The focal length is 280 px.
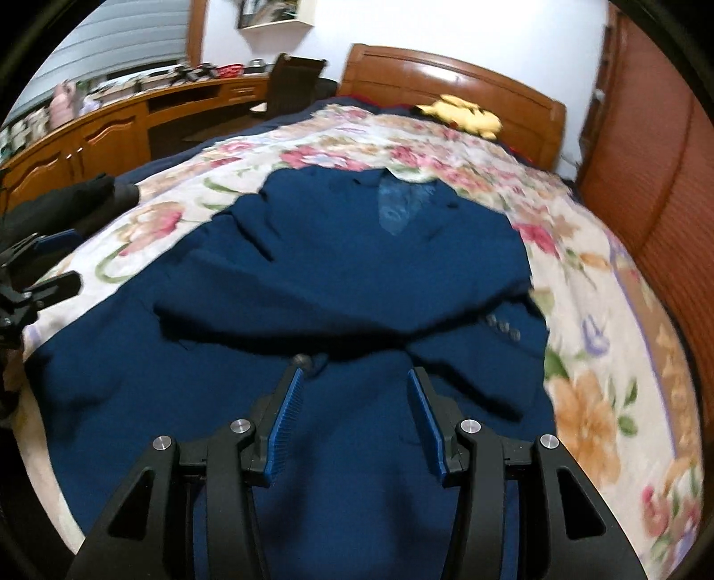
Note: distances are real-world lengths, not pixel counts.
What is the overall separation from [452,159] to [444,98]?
2.217 feet

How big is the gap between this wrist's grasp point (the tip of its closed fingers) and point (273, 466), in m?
0.07

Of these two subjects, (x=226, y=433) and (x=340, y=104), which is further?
(x=340, y=104)

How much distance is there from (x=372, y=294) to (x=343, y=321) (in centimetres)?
5.0

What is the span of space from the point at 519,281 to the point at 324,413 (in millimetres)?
289

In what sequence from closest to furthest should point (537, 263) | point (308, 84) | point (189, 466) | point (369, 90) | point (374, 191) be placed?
point (189, 466) < point (537, 263) < point (374, 191) < point (308, 84) < point (369, 90)

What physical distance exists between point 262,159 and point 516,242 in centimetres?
58.3

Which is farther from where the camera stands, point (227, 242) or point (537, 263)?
point (537, 263)

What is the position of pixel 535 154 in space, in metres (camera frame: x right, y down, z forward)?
(1.084, -0.896, 1.217)

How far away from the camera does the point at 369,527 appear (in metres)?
0.14

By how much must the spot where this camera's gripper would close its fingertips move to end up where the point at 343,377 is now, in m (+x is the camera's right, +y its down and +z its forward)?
(-0.011, 0.023, 0.088)

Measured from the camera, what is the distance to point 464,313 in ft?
0.87

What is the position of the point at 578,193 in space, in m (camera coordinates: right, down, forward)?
(1.129, -0.558, 0.972)

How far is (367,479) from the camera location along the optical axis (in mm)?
161

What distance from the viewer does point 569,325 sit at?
317mm

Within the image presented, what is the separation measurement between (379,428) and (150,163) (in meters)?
0.86

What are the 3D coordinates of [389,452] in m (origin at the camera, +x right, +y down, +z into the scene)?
(0.024, 0.107, 0.176)

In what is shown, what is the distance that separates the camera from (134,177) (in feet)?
1.59

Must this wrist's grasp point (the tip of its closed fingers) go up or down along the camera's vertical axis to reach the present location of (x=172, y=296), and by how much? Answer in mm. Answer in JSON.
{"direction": "up", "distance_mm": 42}

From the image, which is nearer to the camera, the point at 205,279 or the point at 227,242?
the point at 205,279

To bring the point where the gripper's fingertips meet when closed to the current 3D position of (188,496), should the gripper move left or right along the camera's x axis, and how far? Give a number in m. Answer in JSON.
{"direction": "left", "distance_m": 0.048}

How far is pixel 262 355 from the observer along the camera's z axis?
225 mm

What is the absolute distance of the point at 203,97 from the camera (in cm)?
100.4

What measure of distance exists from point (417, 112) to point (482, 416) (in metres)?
1.50

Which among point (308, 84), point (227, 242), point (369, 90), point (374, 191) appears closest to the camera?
point (227, 242)

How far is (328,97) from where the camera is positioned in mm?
1394

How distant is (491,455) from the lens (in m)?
0.06
